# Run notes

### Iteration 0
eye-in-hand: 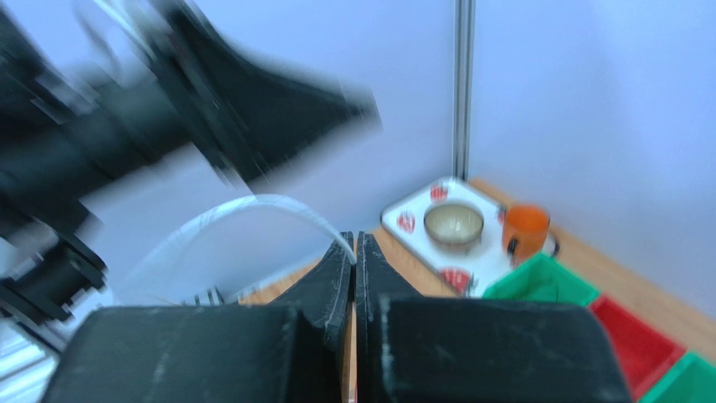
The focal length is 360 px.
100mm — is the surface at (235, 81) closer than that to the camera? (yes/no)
no


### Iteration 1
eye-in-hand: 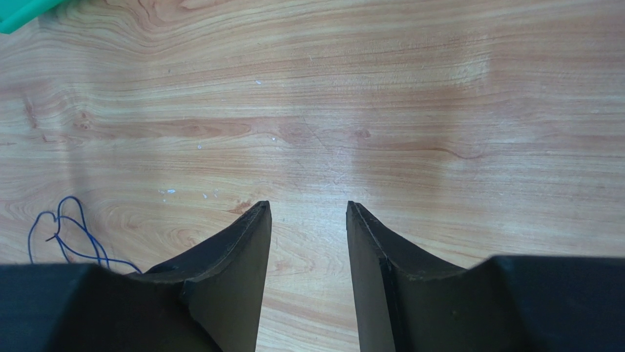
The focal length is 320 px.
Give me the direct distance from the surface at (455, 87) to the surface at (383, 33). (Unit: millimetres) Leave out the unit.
51

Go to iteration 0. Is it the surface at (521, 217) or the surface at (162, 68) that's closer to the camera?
surface at (162, 68)

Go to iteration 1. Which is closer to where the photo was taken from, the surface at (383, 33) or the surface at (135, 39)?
surface at (383, 33)

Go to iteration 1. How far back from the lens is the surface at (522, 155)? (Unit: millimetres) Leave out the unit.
163

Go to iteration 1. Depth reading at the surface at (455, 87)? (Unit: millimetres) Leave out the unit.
170

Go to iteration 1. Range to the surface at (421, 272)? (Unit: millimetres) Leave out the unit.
67

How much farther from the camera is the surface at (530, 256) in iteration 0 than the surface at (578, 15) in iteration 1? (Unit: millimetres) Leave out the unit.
611

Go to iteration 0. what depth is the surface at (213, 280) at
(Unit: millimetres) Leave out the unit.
832

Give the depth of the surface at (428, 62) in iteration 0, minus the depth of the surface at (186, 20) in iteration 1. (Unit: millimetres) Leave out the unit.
595

